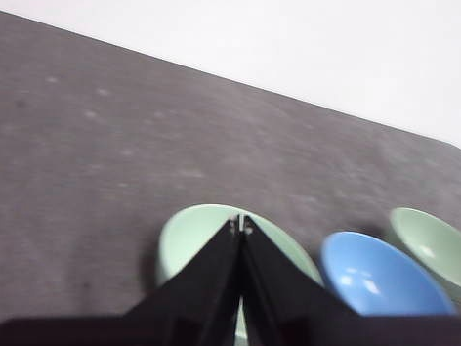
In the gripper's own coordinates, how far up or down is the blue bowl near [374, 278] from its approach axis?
Move the gripper 23.1 centimetres down.
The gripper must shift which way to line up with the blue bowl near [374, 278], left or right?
Should be right.
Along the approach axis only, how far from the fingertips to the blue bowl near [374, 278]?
27.9 centimetres more.
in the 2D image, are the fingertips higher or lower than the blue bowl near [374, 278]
The fingertips are higher in the 2D image.
